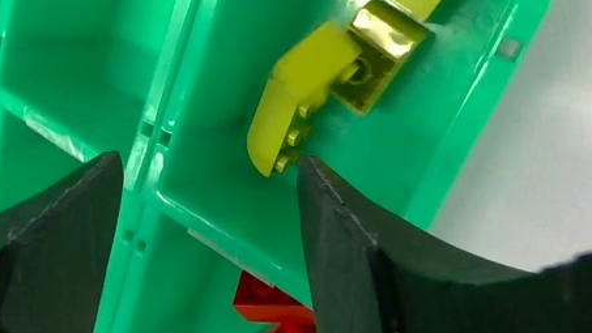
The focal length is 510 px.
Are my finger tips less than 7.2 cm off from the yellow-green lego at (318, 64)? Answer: Nope
